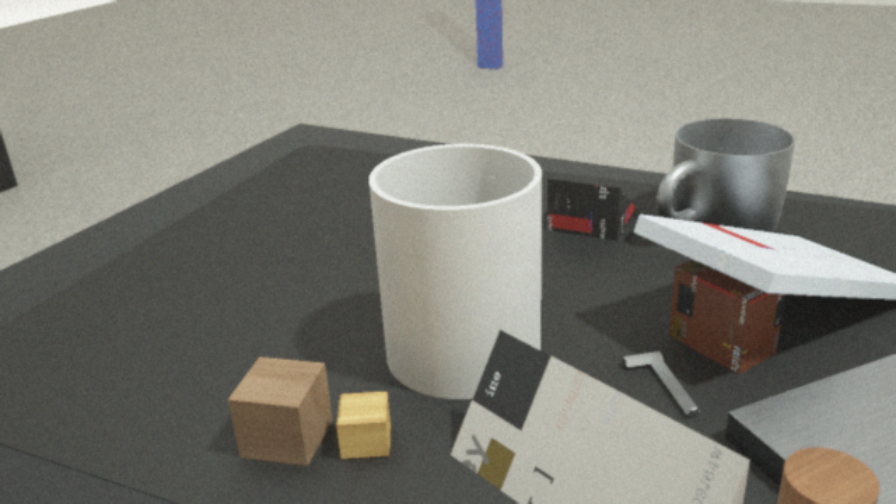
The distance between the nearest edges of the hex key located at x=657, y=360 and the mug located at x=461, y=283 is 0.044 m.
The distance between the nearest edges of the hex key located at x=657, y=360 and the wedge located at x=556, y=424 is 0.063 m.
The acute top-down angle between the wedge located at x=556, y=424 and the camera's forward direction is 41 deg.
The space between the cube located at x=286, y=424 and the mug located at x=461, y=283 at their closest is 0.043 m.
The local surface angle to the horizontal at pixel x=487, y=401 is 58 deg.
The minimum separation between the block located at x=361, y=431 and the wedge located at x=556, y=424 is 0.029 m.
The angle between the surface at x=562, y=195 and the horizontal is 90 deg.
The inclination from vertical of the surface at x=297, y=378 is 90 deg.
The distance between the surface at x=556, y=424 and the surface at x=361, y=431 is 0.090 m.
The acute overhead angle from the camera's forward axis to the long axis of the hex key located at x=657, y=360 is 9 deg.
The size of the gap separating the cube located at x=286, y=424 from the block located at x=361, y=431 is 0.009 m.
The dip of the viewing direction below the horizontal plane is 27 deg.
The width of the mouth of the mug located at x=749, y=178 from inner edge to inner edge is 0.076 m.
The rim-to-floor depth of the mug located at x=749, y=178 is 0.061 m.
